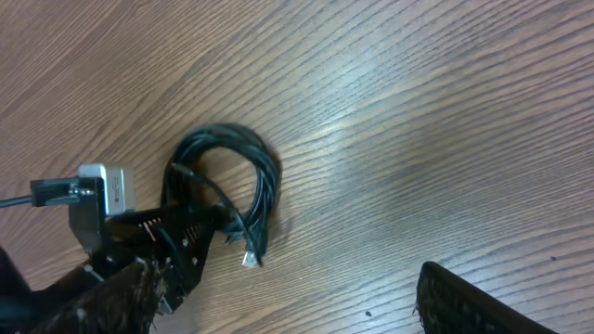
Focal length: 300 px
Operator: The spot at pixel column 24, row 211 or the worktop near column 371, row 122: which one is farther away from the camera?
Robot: spot at pixel column 24, row 211
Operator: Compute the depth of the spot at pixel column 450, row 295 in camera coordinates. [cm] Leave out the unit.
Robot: 7.6
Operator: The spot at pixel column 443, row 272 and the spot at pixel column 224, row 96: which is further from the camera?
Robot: spot at pixel column 224, row 96
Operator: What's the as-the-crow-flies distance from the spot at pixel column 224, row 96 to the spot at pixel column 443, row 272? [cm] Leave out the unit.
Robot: 28.0
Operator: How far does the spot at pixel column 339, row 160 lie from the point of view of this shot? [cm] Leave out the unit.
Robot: 29.5
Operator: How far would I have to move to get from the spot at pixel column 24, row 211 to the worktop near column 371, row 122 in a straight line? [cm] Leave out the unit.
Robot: 51.0
